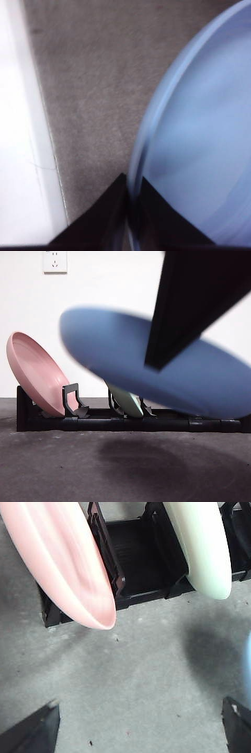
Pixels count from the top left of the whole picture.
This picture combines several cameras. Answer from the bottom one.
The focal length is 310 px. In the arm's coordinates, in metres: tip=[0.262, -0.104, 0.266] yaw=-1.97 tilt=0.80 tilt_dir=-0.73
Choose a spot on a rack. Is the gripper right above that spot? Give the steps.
Rack: pixel (143, 556)
Where the gripper would land: (73, 743)
Gap right in the image ≈ 0.074 m
Gap up in the image ≈ 0.237 m
Image right, in the arm's axes = (cos(yaw), sin(yaw)) = (cos(-1.97), sin(-1.97)) = (-0.389, -0.921)
Image up, in the arm's axes = (-sin(yaw), cos(yaw)) = (0.921, -0.389)
Move = gap right × image right + gap up × image up = 0.074 × (-0.389, -0.921) + 0.237 × (0.921, -0.389) = (0.189, -0.160) m
New position = tip + move = (0.262, -0.104) + (0.189, -0.160) = (0.451, -0.264) m
Distance to move = √(0.189² + (-0.160)²) = 0.248 m
Lined up (within 0.02 m)? 0.248 ≥ 0.02, so no
